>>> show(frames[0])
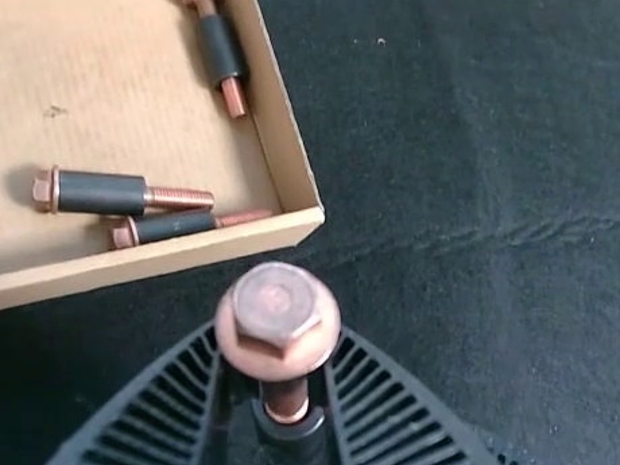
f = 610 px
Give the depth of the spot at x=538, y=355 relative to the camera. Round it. 0.32 metres
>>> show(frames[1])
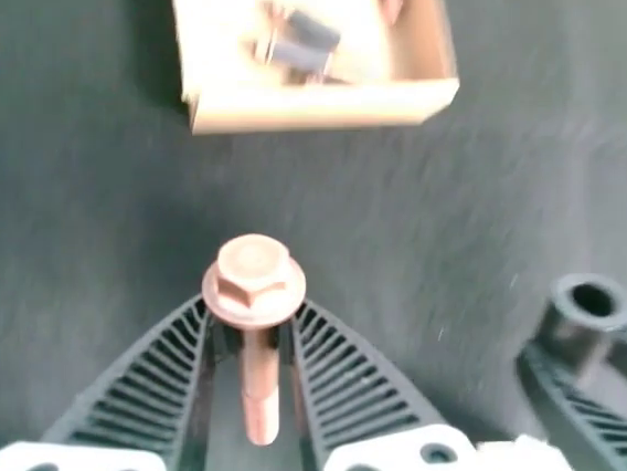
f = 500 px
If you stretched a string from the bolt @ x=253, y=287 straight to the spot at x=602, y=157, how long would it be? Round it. 0.35 metres
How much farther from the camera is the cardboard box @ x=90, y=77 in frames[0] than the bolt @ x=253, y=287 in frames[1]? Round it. 0.22 metres
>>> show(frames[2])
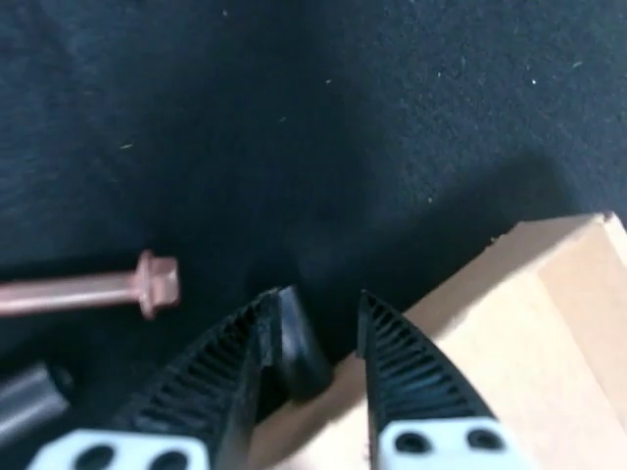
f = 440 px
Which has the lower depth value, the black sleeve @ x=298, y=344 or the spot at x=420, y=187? the black sleeve @ x=298, y=344
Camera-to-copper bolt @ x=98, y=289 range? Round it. 0.14 metres
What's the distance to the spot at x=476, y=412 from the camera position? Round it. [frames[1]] 0.29 metres
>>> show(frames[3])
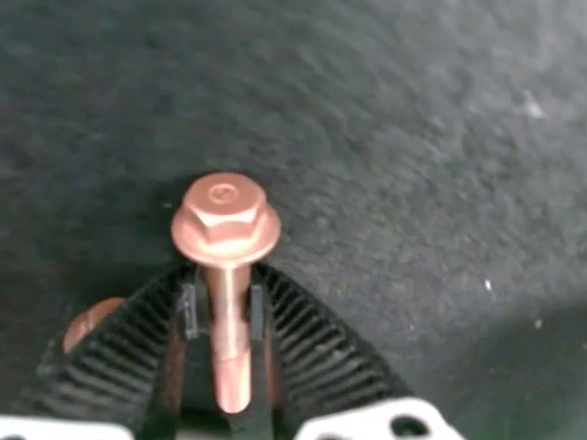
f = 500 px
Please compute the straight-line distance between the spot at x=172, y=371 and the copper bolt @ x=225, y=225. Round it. 0.03 metres
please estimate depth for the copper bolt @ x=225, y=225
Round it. 0.10 metres
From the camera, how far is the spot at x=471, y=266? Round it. 0.15 metres
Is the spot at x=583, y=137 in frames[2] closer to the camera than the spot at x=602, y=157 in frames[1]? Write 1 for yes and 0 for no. 1
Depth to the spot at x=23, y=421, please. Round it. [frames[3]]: 0.07 metres
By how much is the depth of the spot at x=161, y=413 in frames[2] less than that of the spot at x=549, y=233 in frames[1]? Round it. 0.25 metres
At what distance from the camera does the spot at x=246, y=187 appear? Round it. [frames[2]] 0.16 metres
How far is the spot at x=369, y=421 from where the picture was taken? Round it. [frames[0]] 0.09 metres
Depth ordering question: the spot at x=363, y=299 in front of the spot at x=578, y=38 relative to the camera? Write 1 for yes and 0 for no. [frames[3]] 0
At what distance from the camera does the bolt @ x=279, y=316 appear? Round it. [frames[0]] 0.10 metres
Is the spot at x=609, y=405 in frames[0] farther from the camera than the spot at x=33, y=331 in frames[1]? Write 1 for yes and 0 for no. 1
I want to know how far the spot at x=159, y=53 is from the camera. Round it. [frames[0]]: 0.33 metres
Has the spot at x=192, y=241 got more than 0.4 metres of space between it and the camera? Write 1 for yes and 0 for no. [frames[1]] 0
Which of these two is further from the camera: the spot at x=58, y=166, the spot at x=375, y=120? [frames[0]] the spot at x=375, y=120
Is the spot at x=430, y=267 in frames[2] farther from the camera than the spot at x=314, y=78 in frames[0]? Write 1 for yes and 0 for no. 0
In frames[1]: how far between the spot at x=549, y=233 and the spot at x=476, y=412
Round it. 0.13 metres
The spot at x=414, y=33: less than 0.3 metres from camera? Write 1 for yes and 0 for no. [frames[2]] 1
